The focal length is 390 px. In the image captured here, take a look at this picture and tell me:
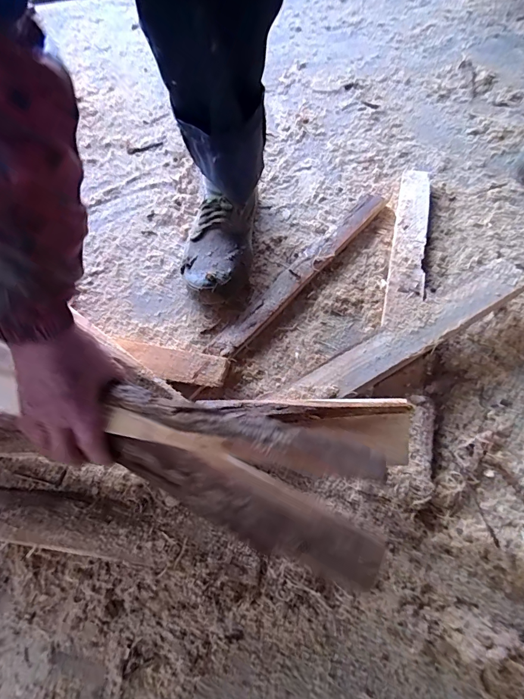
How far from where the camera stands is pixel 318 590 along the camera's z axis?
0.37 m

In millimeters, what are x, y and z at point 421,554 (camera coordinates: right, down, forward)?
(154, 198, 381)

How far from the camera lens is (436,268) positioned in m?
0.55

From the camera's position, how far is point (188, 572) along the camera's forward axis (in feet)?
1.22

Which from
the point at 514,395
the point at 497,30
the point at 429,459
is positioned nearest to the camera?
the point at 429,459

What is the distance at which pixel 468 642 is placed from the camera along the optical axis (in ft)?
1.09

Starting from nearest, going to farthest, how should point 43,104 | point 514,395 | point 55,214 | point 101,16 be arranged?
point 43,104 → point 55,214 → point 514,395 → point 101,16

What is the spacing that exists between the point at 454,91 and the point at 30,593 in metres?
1.02

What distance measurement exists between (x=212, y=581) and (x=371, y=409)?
218 mm

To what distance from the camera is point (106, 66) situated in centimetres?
91.8

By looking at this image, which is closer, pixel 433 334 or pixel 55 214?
pixel 55 214

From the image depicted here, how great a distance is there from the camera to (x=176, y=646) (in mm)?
357

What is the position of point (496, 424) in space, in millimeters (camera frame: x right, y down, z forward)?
(262, 83, 441)

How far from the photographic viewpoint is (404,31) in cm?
88.7

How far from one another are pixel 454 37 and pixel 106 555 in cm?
113.8

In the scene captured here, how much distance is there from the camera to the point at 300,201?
0.65 m

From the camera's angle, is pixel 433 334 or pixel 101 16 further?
pixel 101 16

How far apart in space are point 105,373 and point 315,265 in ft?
1.04

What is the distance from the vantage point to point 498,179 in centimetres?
63.0

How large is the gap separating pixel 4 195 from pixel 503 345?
530 mm

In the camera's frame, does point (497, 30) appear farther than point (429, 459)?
Yes

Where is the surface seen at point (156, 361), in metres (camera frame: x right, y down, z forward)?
(-0.131, 0.015, 0.492)

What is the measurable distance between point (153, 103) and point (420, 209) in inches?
23.46
